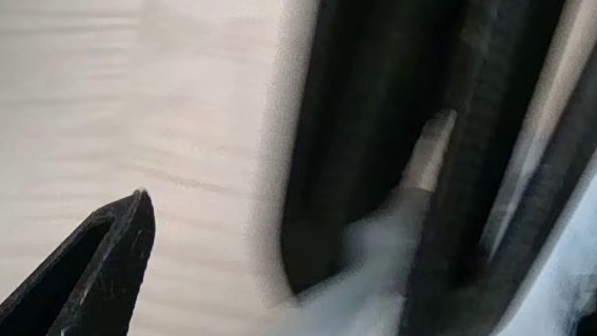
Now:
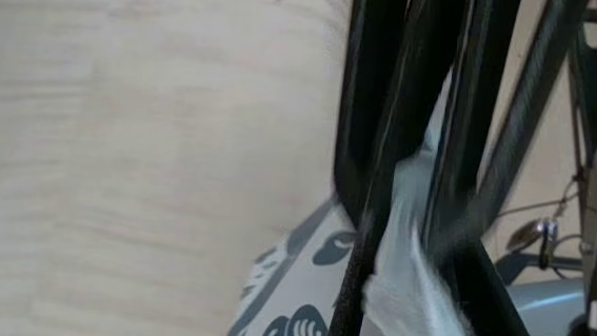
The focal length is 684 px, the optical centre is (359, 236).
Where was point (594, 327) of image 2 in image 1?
out of view
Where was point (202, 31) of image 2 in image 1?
out of view
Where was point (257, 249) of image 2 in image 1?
hidden
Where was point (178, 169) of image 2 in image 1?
[233, 107]
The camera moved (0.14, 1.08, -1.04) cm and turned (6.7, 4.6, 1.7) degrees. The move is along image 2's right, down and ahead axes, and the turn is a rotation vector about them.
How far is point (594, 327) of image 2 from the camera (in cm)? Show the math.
In image 1: out of view, so can't triangulate
Depth by eye ≈ 50.7 cm
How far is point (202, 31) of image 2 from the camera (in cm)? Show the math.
In image 1: out of view, so can't triangulate
Depth by eye ≈ 35.5 cm
